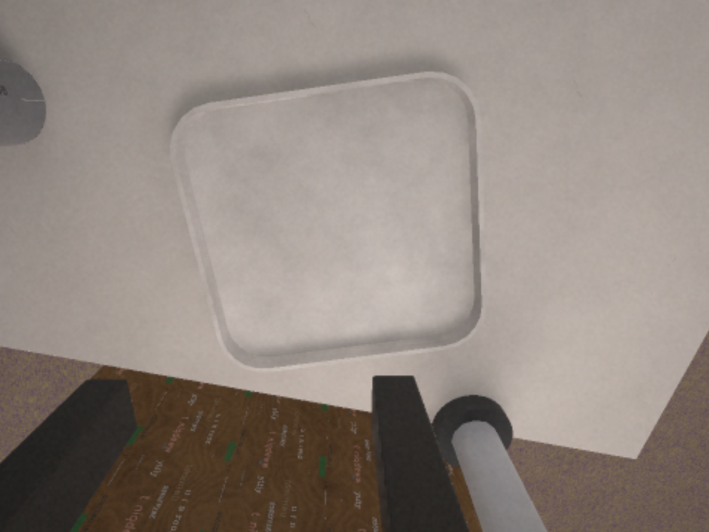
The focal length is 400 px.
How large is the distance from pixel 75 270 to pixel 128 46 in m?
0.224

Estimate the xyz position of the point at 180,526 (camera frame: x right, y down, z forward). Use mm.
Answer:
(-259, 384, 605)

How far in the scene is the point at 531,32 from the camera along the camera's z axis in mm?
340

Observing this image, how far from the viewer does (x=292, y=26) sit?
0.330 metres

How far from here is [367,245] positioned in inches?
15.70

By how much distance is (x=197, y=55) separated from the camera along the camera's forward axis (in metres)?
0.334

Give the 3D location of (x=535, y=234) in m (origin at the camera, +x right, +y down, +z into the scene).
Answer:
(0.183, -0.034, 0.406)

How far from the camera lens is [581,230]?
0.407m

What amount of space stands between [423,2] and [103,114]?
299mm

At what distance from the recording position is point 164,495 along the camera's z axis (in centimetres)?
64.1

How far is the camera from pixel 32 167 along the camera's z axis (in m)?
0.360

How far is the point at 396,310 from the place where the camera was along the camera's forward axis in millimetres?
426

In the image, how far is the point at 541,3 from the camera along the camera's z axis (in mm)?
333

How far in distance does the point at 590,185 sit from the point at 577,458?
5.476 ft

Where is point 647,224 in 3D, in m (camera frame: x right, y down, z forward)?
(0.295, -0.044, 0.408)
